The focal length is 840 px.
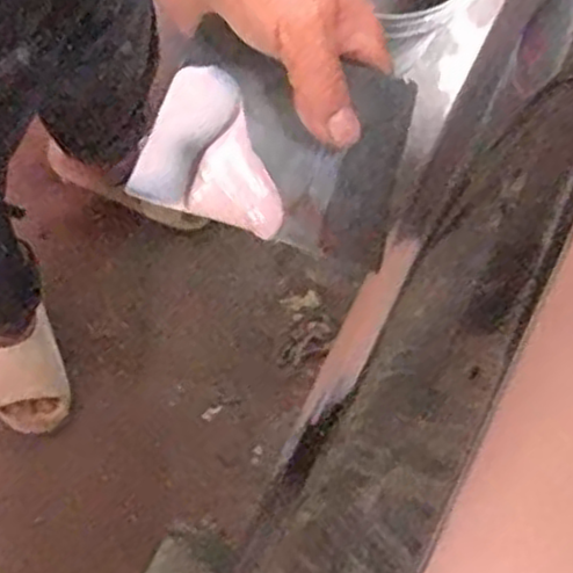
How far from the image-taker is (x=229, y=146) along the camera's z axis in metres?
0.379

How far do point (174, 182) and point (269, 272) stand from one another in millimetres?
988

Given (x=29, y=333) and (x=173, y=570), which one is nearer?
(x=173, y=570)

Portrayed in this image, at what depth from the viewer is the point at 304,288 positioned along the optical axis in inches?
53.87

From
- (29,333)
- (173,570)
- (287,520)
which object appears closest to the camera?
(287,520)

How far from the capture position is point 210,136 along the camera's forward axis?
37.9 centimetres

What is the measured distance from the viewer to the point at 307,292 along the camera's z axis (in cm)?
136.4

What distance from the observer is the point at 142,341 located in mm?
1365

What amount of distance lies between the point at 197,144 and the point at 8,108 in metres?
0.367

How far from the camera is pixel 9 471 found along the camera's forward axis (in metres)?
1.322

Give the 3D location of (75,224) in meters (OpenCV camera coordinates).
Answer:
(-0.346, -0.102, 1.367)

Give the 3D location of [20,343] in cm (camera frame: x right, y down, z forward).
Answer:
(-40.3, 8.7, 125.9)

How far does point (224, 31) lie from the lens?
1.226ft

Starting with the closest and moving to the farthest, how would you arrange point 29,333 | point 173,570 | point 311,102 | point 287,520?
point 311,102 → point 287,520 → point 173,570 → point 29,333

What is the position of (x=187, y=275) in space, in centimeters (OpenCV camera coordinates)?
(-16.1, -1.8, 135.4)

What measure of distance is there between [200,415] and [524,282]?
3.338 ft

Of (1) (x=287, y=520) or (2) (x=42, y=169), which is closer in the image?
(1) (x=287, y=520)

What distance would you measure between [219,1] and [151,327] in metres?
1.039

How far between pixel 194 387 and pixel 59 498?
0.271m

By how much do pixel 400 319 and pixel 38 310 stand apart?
33.76 inches

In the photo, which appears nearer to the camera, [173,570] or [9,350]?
[173,570]

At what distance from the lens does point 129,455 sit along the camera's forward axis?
4.408 ft

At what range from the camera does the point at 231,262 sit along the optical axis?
53.71 inches
